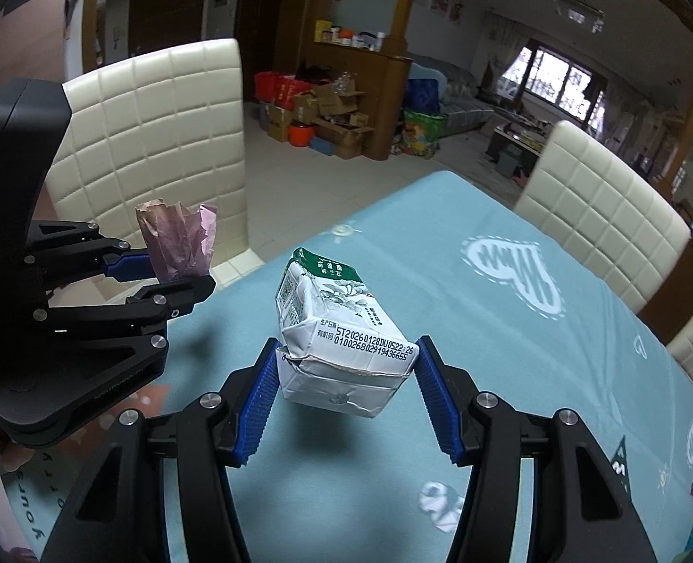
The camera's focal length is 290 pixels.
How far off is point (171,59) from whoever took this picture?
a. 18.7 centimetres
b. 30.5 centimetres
b.

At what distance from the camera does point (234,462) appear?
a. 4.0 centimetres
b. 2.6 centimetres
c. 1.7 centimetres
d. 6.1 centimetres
d.

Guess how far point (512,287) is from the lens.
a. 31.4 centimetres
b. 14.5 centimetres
a.

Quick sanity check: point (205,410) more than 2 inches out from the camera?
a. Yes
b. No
a.

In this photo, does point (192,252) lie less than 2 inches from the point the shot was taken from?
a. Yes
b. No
b.

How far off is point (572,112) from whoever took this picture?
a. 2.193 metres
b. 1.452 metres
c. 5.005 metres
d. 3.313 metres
d.

